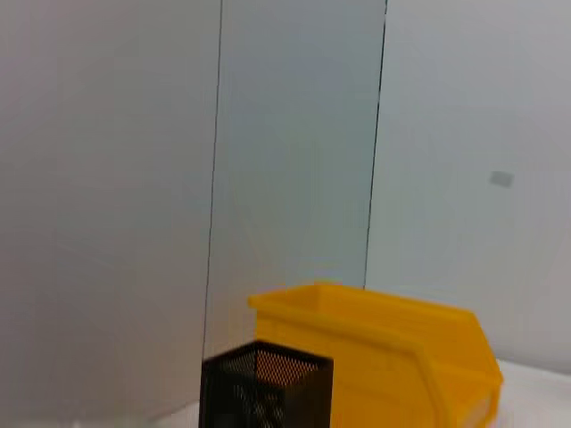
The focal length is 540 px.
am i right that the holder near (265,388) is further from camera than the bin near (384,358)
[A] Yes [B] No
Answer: B
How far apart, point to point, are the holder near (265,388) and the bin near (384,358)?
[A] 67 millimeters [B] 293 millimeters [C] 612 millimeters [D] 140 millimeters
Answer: D
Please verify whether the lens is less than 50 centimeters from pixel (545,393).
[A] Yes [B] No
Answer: B
